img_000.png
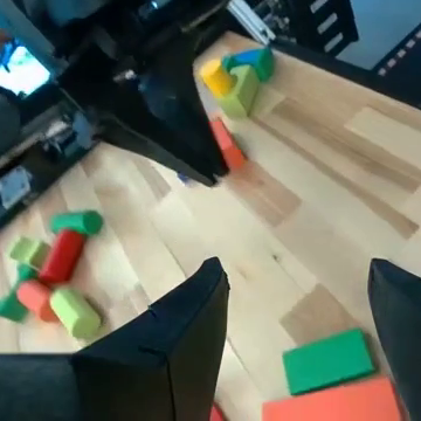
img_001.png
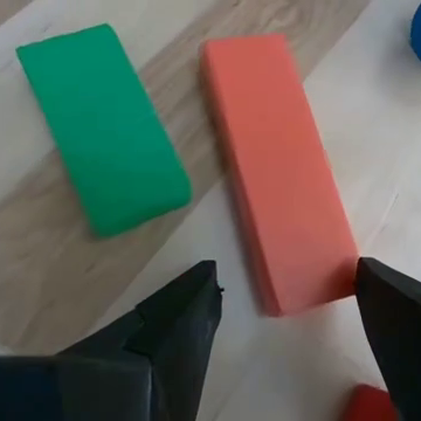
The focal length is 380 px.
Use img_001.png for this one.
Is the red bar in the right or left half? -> right
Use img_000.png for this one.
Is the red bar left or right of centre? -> left
